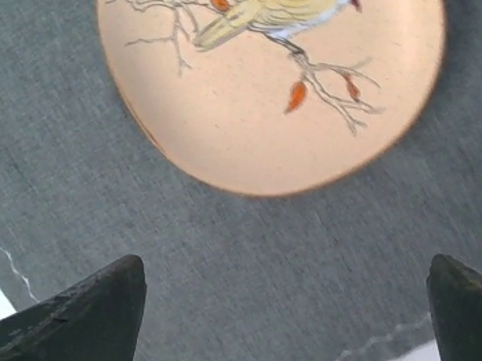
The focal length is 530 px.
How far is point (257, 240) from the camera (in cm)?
36.9
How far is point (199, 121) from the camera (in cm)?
33.8
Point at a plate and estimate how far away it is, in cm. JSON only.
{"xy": [270, 16], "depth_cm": 31.9}
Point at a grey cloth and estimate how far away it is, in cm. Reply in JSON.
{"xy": [279, 298], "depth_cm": 38.1}
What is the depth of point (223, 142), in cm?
34.0
